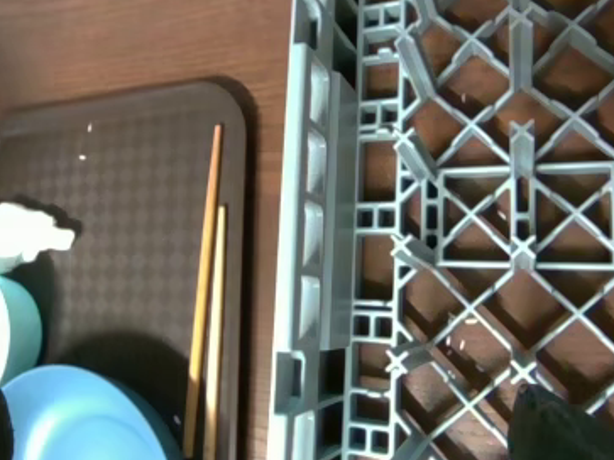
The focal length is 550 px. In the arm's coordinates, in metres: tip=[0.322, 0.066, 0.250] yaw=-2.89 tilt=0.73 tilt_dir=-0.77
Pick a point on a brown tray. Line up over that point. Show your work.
Brown tray: pixel (98, 159)
Where the gripper would land: (447, 363)
Error right in the image ≈ -0.271 m
Error up in the image ≈ 0.158 m
Image right, in the arm's axes = (cos(yaw), sin(yaw)) = (cos(-2.89), sin(-2.89)) = (-0.969, -0.249)
Image up, in the arm's axes = (-sin(yaw), cos(yaw)) = (0.249, -0.969)
Move = error right · image right + error up · image up = -0.271 · (-0.969, -0.249) + 0.158 · (0.249, -0.969) = (0.302, -0.086) m
Goal = tip + move = (0.322, 0.066) + (0.302, -0.086) = (0.624, -0.020) m
Length of the move = √(0.302² + (-0.086)²) = 0.314 m
Lined up before the move (within 0.02 m)? 0.314 ≥ 0.02, so no
